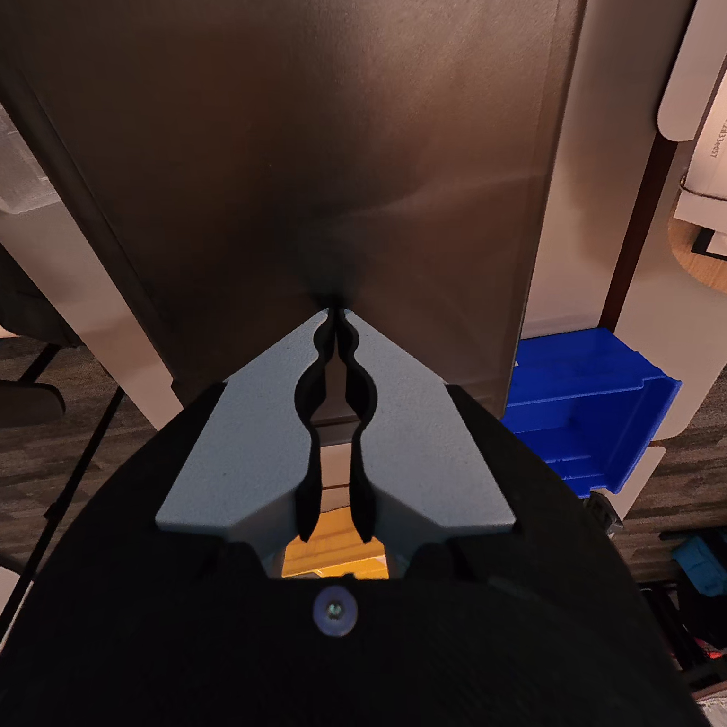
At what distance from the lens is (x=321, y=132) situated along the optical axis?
0.109 metres

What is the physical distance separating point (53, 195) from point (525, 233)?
27.2cm

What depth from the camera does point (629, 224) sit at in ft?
1.238

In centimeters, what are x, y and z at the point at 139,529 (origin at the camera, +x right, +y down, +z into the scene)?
(-3.7, 2.7, 6.1)

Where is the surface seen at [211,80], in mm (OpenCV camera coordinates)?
(-42, -78, 98)

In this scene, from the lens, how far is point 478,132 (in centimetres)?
11.5

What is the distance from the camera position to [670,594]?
3174 mm

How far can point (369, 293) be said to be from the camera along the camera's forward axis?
5.87 inches

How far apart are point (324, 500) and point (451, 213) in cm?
64.2

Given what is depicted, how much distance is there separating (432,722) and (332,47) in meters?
0.134

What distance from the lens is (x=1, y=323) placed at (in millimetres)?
437

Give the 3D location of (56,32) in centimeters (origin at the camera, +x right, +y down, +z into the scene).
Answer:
(-7.8, -8.5, 8.7)

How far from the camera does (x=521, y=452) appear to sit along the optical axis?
0.080 meters

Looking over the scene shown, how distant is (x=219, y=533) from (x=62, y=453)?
2191mm

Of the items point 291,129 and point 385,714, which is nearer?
point 385,714

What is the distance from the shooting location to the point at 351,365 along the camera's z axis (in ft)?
0.336

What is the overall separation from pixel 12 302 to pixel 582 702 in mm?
586

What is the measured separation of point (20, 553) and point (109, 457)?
143.6cm

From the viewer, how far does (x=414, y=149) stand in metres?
0.116
